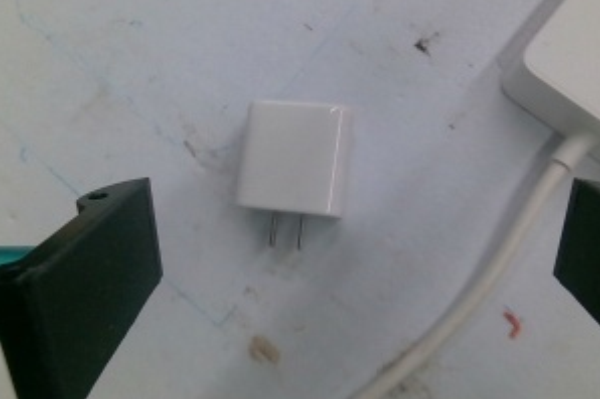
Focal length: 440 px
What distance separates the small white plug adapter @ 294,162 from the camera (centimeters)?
Estimated at 18.9 centimeters.
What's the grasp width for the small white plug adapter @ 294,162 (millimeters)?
Close to 45 millimeters.
